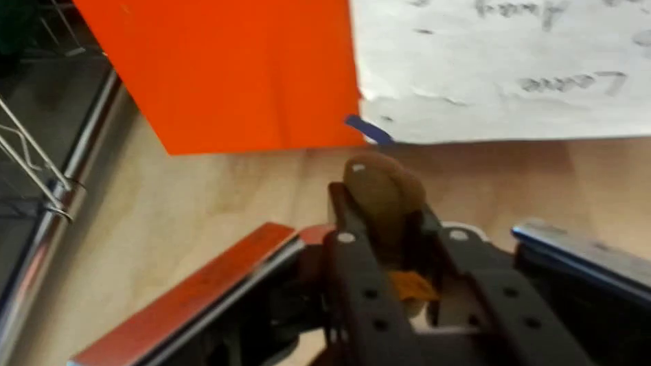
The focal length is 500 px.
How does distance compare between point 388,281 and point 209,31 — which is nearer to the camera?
point 388,281

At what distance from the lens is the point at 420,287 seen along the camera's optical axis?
0.13 meters

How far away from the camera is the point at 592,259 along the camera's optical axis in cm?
11.8

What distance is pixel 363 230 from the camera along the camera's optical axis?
0.439ft

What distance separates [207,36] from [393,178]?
17.7cm

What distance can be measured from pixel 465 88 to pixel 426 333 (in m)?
0.22

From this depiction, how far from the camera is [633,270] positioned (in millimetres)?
116

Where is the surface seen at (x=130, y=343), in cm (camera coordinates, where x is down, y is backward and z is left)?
(2.8, -8.7, 3.4)

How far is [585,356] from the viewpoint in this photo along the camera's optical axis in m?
0.08

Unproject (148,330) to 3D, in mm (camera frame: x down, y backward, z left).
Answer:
(27, -90, 32)

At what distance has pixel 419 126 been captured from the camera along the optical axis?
32.5 cm

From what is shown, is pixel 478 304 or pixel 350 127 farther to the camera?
pixel 350 127

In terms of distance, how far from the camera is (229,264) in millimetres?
112

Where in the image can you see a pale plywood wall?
[235,191]

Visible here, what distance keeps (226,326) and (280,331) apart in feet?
0.09

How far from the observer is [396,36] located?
27.1 centimetres

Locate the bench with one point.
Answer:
[202, 193]

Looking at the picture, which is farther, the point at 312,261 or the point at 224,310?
the point at 312,261

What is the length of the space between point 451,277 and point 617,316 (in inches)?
1.30
